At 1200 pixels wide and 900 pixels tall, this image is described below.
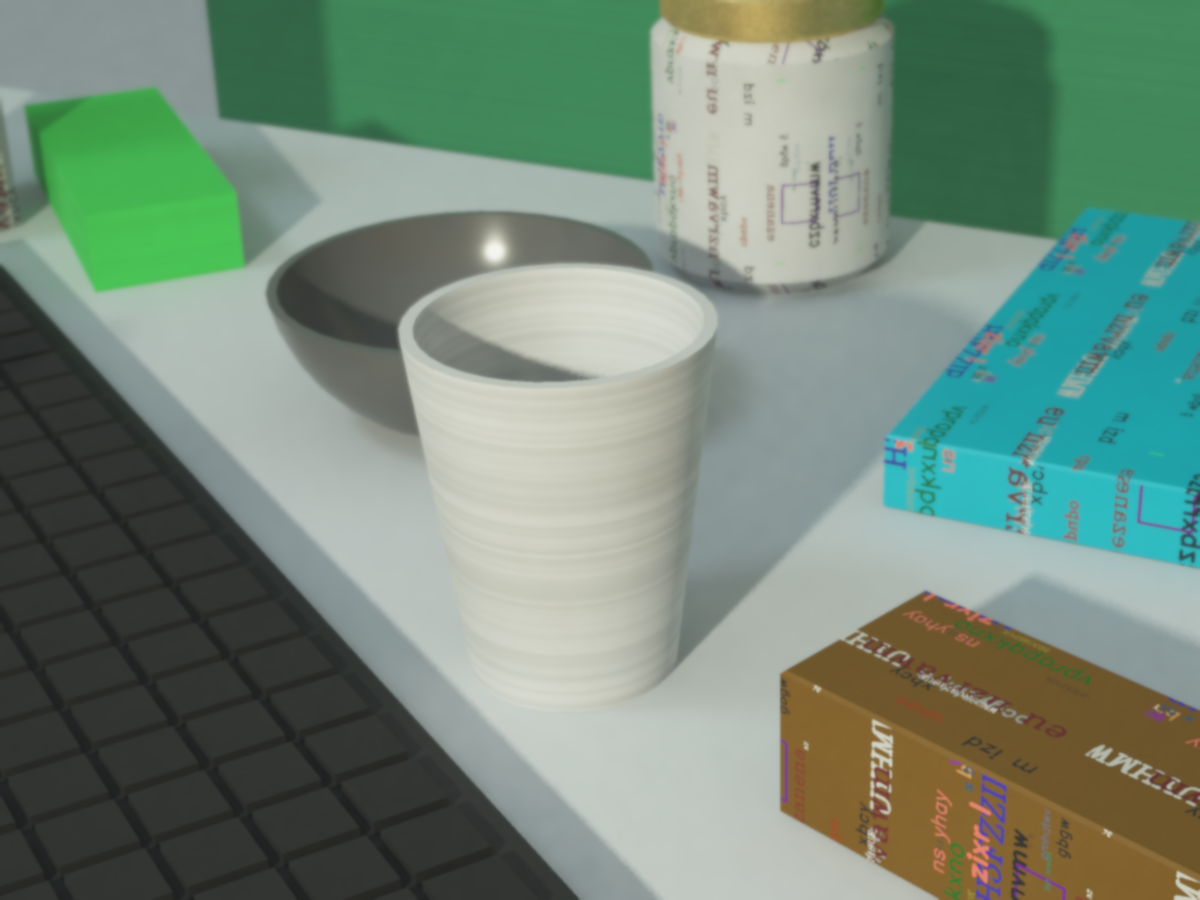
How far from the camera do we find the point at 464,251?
0.67m

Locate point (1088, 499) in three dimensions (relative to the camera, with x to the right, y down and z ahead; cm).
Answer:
(12.1, 1.2, 54.3)

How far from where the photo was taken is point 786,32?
66.5 cm

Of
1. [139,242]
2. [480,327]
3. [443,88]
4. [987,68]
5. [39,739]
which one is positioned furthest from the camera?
[443,88]

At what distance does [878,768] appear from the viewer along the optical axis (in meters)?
0.42

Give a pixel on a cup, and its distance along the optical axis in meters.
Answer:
[564,470], 0.454 meters

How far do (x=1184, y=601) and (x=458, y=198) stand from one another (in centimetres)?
35.8

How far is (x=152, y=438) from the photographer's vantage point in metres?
0.59

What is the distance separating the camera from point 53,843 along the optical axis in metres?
0.42

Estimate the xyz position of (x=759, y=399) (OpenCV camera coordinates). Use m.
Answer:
(0.046, -0.015, 0.634)

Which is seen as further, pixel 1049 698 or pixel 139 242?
pixel 139 242

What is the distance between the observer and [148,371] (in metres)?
0.67

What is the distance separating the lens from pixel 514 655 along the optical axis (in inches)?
19.07

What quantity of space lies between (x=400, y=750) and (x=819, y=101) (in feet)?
0.99

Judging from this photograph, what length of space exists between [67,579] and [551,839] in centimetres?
14.8

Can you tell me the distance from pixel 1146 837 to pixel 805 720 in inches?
3.04

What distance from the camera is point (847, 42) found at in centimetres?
67.3

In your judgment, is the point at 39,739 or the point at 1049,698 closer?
the point at 1049,698
